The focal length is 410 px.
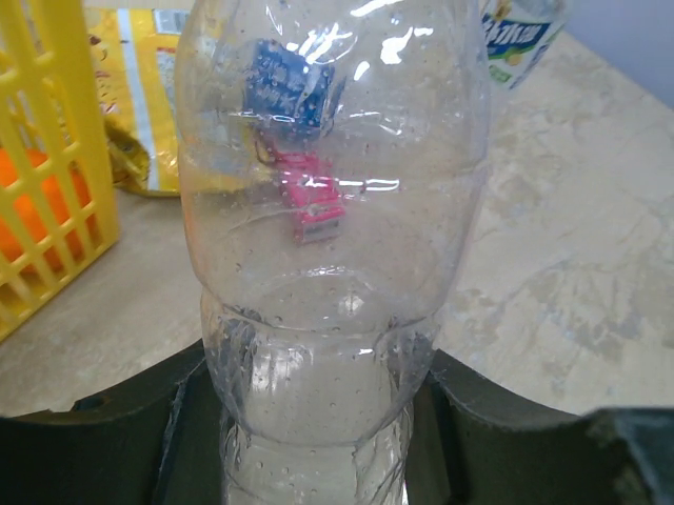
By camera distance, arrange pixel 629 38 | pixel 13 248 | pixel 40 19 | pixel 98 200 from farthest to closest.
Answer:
pixel 629 38 → pixel 98 200 → pixel 13 248 → pixel 40 19

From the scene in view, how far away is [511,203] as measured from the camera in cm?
41.3

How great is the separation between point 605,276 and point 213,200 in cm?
37.0

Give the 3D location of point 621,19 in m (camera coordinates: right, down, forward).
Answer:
(0.409, -0.348, 0.597)

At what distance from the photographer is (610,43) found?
621 mm

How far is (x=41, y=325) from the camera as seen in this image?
262 mm

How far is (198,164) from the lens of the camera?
0.314 metres

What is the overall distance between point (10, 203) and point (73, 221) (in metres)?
0.048

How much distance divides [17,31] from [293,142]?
0.199 meters

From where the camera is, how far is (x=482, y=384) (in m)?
0.085

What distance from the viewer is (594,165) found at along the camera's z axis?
47.6 cm

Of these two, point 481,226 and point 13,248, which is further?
point 481,226

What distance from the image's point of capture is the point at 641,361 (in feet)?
1.177

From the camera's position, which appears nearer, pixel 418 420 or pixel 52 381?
pixel 418 420

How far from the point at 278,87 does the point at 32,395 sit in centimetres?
26.3

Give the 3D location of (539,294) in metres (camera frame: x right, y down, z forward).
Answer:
(0.176, 0.034, 0.367)

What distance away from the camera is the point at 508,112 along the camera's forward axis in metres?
0.484

